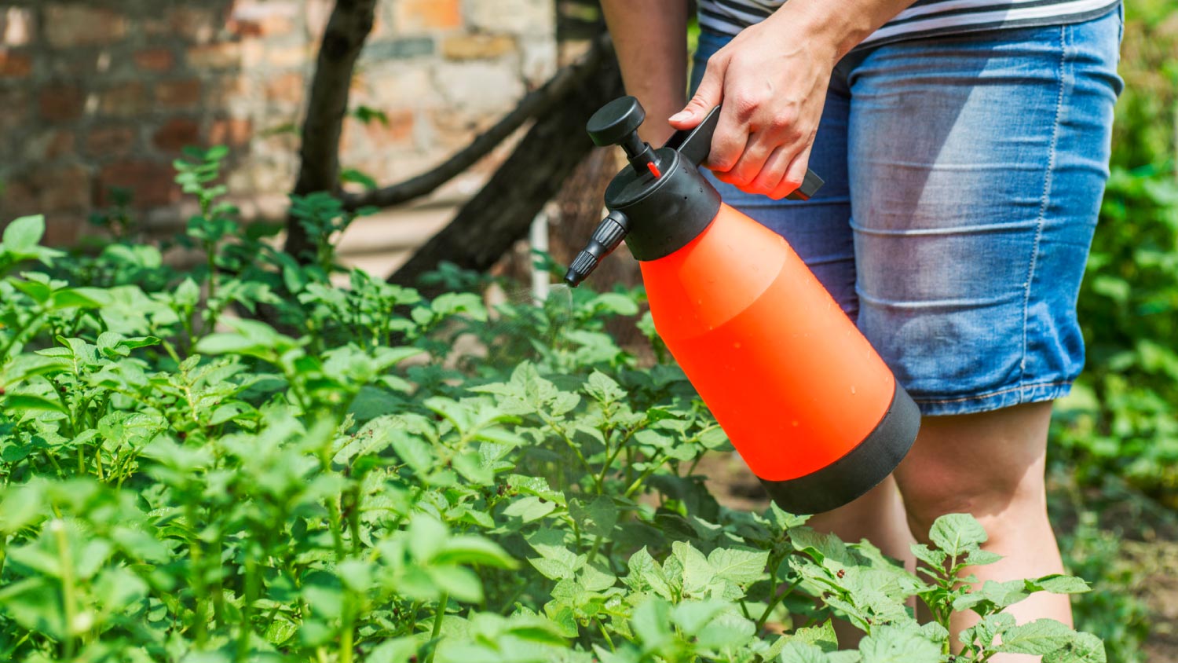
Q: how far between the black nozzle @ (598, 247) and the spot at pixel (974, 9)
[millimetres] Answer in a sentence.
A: The distance separating the black nozzle @ (598, 247) and the spot at pixel (974, 9) is roughly 308mm.
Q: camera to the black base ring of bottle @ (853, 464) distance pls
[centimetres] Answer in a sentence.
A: The camera sees the black base ring of bottle @ (853, 464) at a depth of 98.1cm.
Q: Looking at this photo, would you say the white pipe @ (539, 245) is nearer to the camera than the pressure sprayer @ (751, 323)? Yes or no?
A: No.
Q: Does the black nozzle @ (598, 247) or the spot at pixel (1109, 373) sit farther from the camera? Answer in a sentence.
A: Between the spot at pixel (1109, 373) and the black nozzle @ (598, 247), the one that lies farther from the camera is the spot at pixel (1109, 373).
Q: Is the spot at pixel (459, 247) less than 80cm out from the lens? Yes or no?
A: No.
